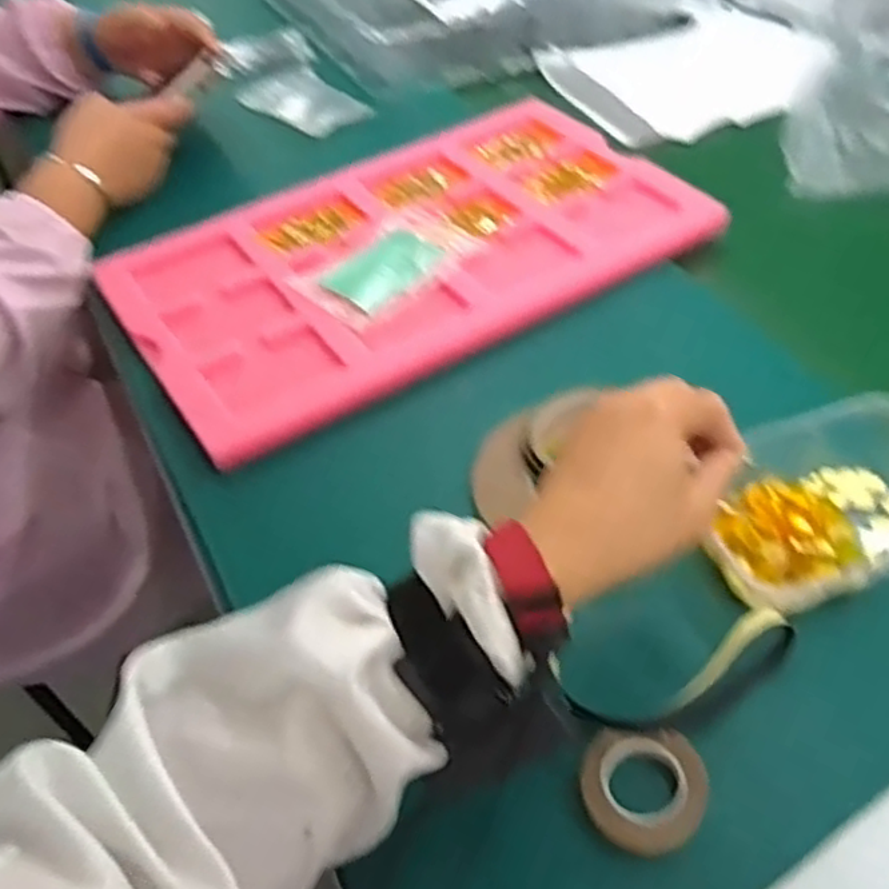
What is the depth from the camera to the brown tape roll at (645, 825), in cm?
42.2
